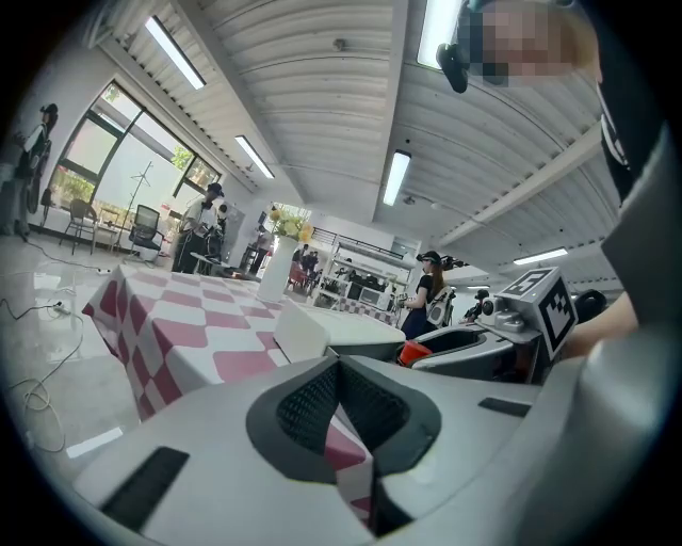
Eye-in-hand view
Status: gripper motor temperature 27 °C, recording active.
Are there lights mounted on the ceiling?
Yes, there are.

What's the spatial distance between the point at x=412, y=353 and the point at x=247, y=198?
Around 5.45 m.

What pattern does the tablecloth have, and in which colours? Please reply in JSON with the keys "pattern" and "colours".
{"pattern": "checkered", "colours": ["white", "dusty pink"]}

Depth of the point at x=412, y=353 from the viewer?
Around 0.15 m.

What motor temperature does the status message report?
The reported gripper motor temperature is 27 °C.

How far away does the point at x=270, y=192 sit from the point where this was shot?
Around 4.25 m.

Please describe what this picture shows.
The picture is a wide-angle view past a gripper in a bright indoor workspace, with a cloth-covered table, a white vase of flowers, and several people standing in the room.

